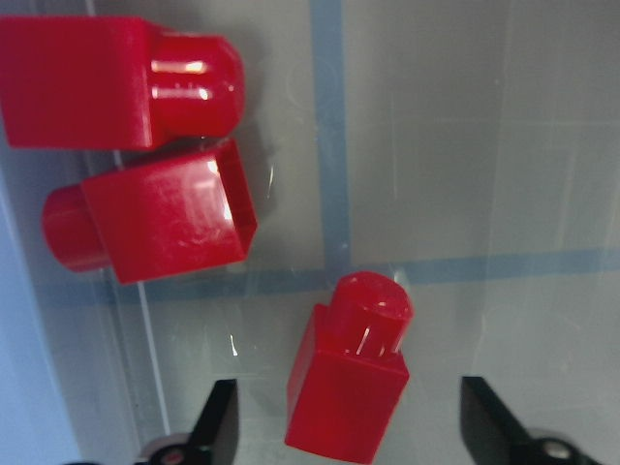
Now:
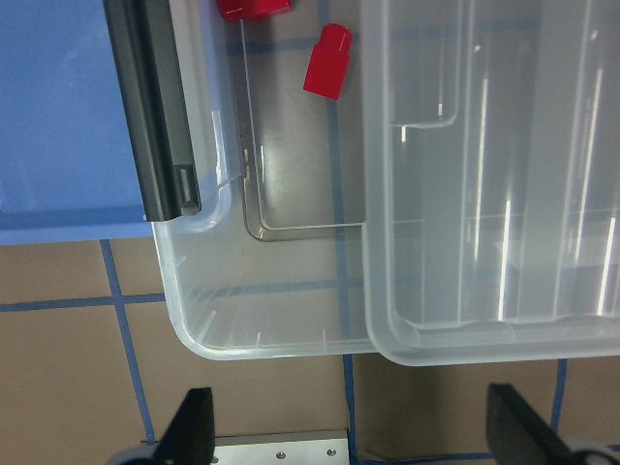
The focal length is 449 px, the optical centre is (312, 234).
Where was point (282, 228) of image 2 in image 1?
out of view
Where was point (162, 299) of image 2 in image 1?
out of view
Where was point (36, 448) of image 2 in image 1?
out of view
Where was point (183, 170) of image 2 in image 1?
out of view
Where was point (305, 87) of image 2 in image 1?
[288, 438]
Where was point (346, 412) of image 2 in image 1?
out of view
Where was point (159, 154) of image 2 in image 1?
out of view
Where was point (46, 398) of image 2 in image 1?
out of view
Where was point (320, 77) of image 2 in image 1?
[326, 417]
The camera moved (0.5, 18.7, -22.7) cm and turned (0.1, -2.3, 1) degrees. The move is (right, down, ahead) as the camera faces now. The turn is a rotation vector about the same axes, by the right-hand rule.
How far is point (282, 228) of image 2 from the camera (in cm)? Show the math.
Same point in image 1: out of view, so can't triangulate
Depth ~ 44.8 cm
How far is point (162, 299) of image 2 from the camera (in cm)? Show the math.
Same point in image 1: out of view, so can't triangulate
Depth ~ 47.5 cm
